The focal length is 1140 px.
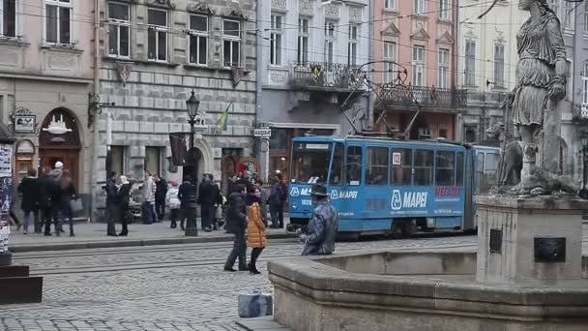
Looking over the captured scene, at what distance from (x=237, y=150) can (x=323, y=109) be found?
16.5 feet

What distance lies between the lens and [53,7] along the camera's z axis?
34.7 meters

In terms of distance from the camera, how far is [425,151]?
33844 mm

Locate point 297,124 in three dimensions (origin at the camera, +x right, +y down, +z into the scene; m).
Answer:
(0.13, -1.58, 43.75)

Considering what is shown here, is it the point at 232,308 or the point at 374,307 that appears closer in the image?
the point at 374,307

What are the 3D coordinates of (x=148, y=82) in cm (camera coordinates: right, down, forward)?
(-482, -274, 3778)

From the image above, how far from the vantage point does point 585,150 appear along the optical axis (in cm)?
5809

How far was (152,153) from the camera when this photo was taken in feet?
126

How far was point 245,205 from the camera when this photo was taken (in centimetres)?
2106

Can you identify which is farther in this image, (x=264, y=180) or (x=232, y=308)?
(x=264, y=180)

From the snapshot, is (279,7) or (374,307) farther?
(279,7)

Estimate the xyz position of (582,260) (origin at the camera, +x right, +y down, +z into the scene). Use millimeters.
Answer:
(3636, 1200, 14375)

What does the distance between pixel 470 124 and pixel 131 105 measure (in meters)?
20.2

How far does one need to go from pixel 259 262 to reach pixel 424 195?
1120 centimetres

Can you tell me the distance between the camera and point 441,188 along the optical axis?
113ft

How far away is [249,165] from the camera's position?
4134 cm

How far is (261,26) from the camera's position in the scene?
42062mm

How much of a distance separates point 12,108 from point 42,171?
6.85ft

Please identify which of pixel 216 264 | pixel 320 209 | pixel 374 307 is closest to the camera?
pixel 374 307

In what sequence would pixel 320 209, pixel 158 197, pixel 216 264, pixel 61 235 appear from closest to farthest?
pixel 320 209 < pixel 216 264 < pixel 61 235 < pixel 158 197

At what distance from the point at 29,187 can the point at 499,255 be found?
19631 millimetres

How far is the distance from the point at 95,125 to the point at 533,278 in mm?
25313

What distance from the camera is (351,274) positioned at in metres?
11.5
